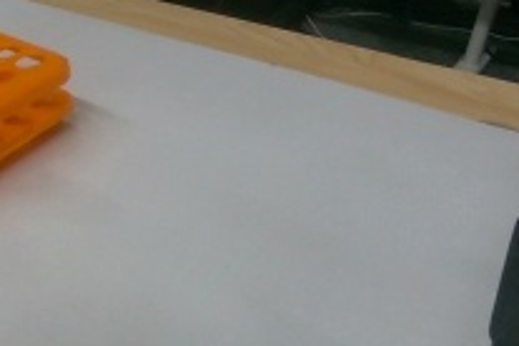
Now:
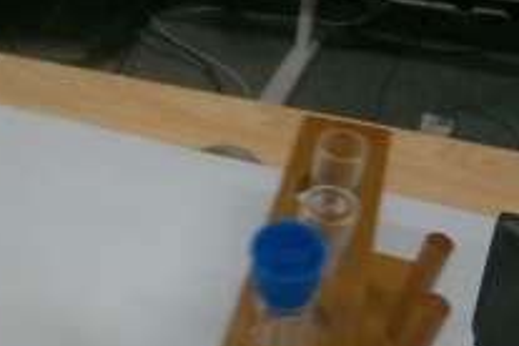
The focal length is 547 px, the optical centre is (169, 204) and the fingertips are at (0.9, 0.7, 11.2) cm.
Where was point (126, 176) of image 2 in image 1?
[405, 138]
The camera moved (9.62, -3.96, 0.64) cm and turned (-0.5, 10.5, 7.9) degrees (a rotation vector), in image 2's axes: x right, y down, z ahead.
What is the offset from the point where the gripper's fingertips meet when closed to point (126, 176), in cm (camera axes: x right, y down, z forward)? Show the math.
Match in image 1: (405, 138)
Lens distortion: small
With the camera's turn undone = (405, 138) rotated by (0.5, -10.5, -7.9) degrees = (283, 114)
Disparity in x = 283 - 126 = 157 px
Pixels from centre = 283 - 169 = 114 px
Depth = (focal length * move right - pixels from centre * move ahead) / disparity = (547 * 9.62 - 114 * 0.64) / 157 = (5262.14 - 72.96) / 157 = 5189.18 / 157 = 33.1 cm
Right of the camera = (x - centre x) * depth / focal length = (126 - 169) * 33.1 / 547 = -2.6 cm
Down from the camera = (y - centre y) * depth / focal length = (176 - 204) * 33.1 / 547 = -1.7 cm
From the fingertips = (right, down, depth) - fingertips = (-2.6, -1.7, 33.1) - (0.9, 0.7, 11.2) = (-3.5, -2.4, 21.9) cm
Would closing now pinch that exact spot? no
